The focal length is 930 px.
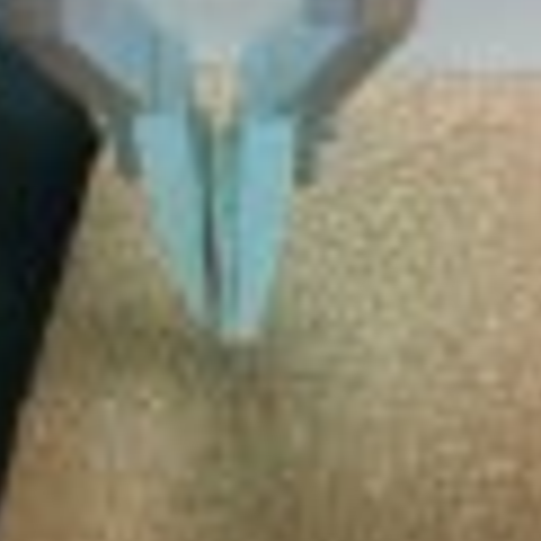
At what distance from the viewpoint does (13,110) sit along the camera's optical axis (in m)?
0.164

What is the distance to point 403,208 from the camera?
1.193 ft

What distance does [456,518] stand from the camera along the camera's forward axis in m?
0.286

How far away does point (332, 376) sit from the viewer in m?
0.318

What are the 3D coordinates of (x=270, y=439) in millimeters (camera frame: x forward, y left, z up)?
(303, 0, -55)

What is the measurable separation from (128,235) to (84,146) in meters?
0.187

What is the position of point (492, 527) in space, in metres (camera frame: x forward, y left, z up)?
(0.285, -0.067, -0.078)

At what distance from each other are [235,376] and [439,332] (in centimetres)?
7.3

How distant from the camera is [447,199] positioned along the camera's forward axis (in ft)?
1.201

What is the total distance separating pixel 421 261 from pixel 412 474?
0.086 metres

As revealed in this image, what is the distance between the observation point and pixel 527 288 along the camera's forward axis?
34.0cm

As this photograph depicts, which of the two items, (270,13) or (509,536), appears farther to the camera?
(270,13)

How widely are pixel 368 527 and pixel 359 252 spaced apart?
0.108 metres

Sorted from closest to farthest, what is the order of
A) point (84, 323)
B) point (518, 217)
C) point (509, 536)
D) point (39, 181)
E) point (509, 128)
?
point (39, 181), point (509, 536), point (84, 323), point (518, 217), point (509, 128)

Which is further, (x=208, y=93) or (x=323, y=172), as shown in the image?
(x=208, y=93)

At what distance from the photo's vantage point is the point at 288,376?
318 millimetres

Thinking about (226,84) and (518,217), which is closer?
(518,217)

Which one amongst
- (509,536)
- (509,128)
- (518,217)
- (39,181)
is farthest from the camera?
(509,128)

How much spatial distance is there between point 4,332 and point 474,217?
0.820 feet

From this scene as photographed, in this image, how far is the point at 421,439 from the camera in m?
0.303

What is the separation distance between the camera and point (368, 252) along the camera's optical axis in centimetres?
35.1

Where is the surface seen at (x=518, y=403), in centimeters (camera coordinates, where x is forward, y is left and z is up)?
(31.1, -8.2, -4.4)

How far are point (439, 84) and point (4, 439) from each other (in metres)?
0.309
